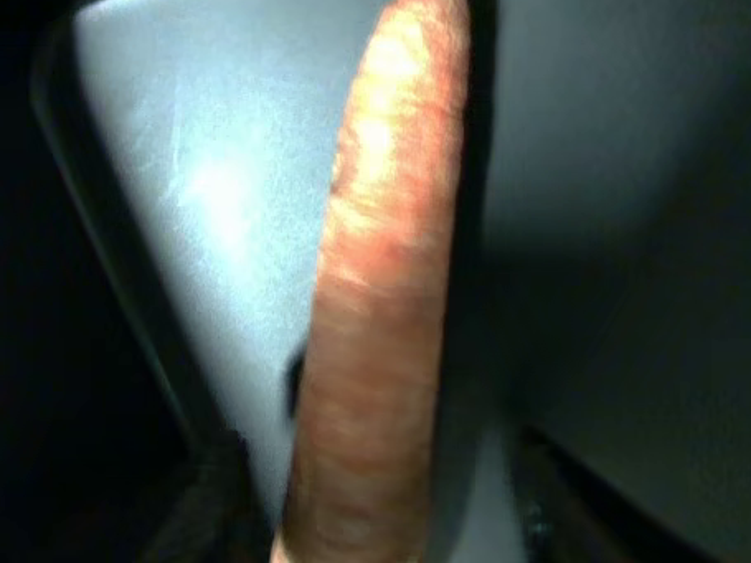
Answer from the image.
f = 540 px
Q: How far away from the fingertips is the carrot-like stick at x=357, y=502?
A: 18 mm
